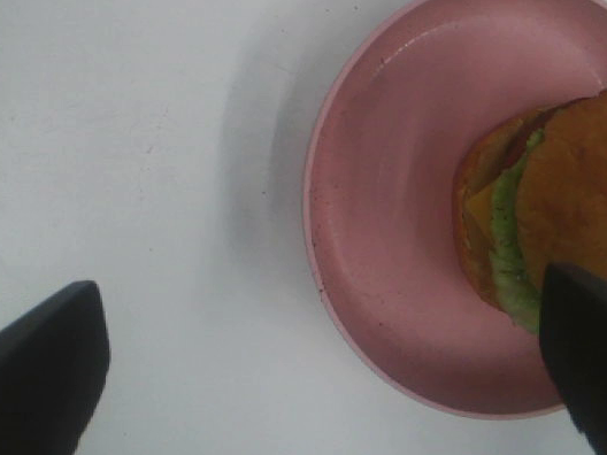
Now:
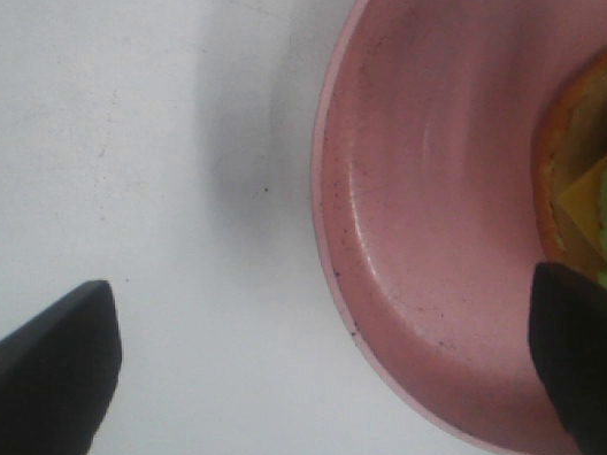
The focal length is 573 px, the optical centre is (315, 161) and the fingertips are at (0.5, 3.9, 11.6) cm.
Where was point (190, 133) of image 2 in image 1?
[215, 145]
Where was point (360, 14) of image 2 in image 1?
[345, 76]
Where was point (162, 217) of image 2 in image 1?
[186, 204]
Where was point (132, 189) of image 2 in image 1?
[167, 180]
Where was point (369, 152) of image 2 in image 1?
[341, 172]
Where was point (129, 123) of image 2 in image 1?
[172, 131]
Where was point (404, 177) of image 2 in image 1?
[364, 194]
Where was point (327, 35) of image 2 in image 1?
[320, 88]
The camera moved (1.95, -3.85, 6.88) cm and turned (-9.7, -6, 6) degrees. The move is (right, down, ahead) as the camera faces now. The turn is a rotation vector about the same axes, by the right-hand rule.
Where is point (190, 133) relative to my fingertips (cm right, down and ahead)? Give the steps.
In image 1: (215, 145)
Lens distortion: small
Without the rotation = (215, 145) rotated by (9.7, 6, -6) degrees = (269, 55)
Shift in x = 269 - 190 = 79 px
Pixels from centre = 269 - 315 = -46 px
Depth = (focal length * move right - pixels from centre * move ahead) / shift = (573 * 1.95 - (-46) * 6.88) / 79 = (1117.35 - (-316.48)) / 79 = 1433.83 / 79 = 18.1 cm
Right of the camera = (x - centre x) * depth / focal length = (190 - 315) * 18.1 / 573 = -3.9 cm
Down from the camera = (y - centre y) * depth / focal length = (133 - 161) * 18.1 / 573 = -0.9 cm
Offset = (right, down, depth) - fingertips = (-3.9, -0.9, 18.1) - (0.5, 3.9, 11.6) = (-4.4, -4.8, 6.5) cm
Between the fingers? no
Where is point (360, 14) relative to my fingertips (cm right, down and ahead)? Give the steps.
In image 1: (345, 76)
Lens distortion: small
Without the rotation = (345, 76) rotated by (9.7, 6, -6) degrees = (393, -34)
Shift in y = -34 - 14 = -48 px
Pixels from centre = -34 - 161 = -195 px
Depth = (focal length * move down - pixels from centre * move ahead) / shift = (573 * (-3.85) - (-195) * 6.88) / (-48) = (-2206.05 - (-1341.6)) / (-48) = -864.45 / (-48) = 18.0 cm
Right of the camera = (x - centre x) * depth / focal length = (360 - 315) * 18.0 / 573 = 1.4 cm
Down from the camera = (y - centre y) * depth / focal length = (14 - 161) * 18.0 / 573 = -4.6 cm
Offset = (right, down, depth) - fingertips = (1.4, -4.6, 18.0) - (0.5, 3.9, 11.6) = (0.9, -8.5, 6.4) cm
Between the fingers? no
